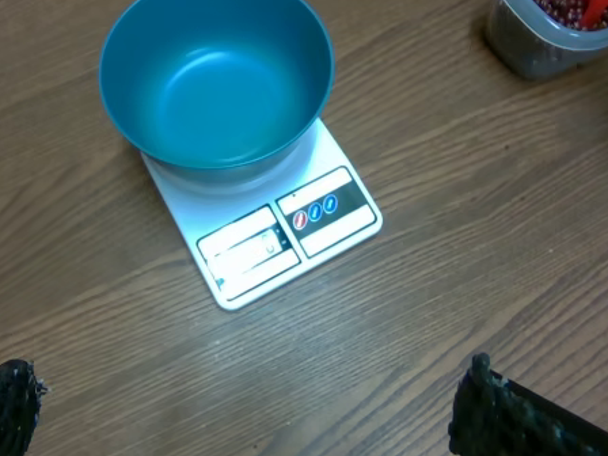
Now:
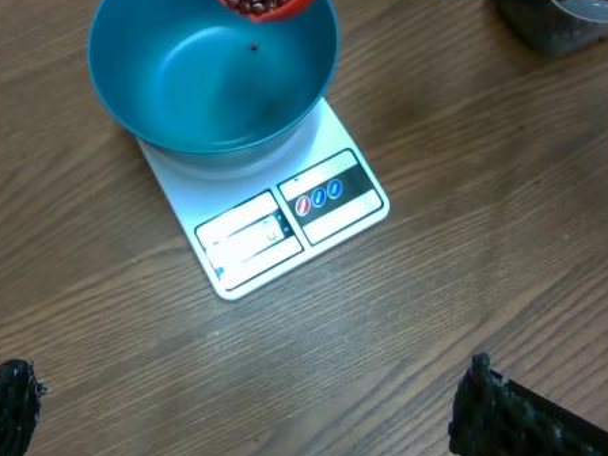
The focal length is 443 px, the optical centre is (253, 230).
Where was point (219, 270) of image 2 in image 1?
[220, 281]
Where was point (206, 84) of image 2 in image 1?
[209, 105]
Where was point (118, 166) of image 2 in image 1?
[123, 182]
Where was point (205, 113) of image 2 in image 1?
[208, 132]
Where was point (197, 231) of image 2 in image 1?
[199, 244]
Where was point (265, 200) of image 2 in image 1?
[264, 214]
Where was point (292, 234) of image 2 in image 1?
[290, 247]
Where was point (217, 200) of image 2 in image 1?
[218, 214]
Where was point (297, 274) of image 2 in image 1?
[295, 286]
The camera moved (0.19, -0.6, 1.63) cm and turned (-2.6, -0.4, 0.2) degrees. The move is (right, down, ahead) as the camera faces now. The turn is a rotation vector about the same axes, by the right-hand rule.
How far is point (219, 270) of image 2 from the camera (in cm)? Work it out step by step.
In image 1: (220, 281)
Lens distortion: small
With the camera's turn undone = (220, 281) rotated by (2.6, 0.4, -0.2) degrees = (223, 261)
Parallax in y = 261 - 270 = -9 px, too small to triangulate
Estimated depth: about 33.5 cm
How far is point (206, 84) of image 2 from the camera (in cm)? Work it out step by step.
In image 1: (209, 105)
Lens distortion: small
With the camera's turn undone = (209, 105) rotated by (2.6, 0.4, -0.2) degrees = (211, 83)
Parallax in x = 211 - 206 = 5 px, too small to triangulate
Estimated depth: about 35.4 cm
